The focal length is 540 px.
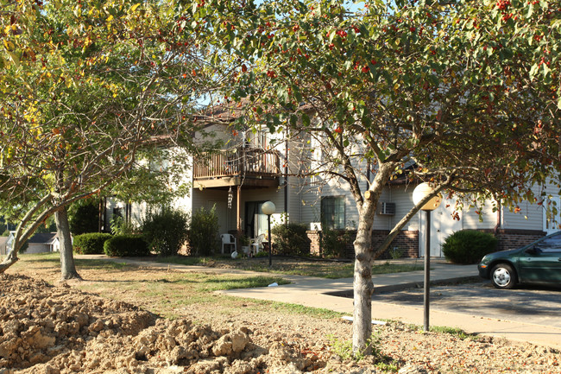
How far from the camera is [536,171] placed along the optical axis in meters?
6.33

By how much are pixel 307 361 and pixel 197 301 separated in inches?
203

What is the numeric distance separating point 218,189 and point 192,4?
18.8 metres

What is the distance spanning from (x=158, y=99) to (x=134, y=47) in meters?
2.22

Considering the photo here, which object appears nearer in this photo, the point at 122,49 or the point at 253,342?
the point at 253,342

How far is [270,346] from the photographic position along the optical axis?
5.66 metres

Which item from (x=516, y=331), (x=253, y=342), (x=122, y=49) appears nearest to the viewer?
(x=253, y=342)

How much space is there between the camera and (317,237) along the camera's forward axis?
21.9 m

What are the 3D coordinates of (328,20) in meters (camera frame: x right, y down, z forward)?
(0.52, -1.82, 5.94)

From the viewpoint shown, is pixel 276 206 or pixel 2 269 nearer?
pixel 2 269

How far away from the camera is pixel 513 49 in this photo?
5.77m

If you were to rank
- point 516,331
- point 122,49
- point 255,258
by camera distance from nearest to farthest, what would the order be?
point 516,331
point 122,49
point 255,258

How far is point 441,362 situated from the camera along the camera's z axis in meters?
5.81

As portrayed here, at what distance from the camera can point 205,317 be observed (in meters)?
8.45

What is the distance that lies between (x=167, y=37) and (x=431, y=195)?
15.4ft

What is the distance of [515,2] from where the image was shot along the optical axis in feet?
17.0

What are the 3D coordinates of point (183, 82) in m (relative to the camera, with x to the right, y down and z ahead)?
(-1.94, -2.09, 10.85)

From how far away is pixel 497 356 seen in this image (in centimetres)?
620

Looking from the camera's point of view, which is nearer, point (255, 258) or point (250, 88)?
point (250, 88)

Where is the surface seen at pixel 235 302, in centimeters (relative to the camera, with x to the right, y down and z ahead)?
(-83, 213, 997)

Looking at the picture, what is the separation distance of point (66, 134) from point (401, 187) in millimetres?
13934

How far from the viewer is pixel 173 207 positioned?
2258 centimetres

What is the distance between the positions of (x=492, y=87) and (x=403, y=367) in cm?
306
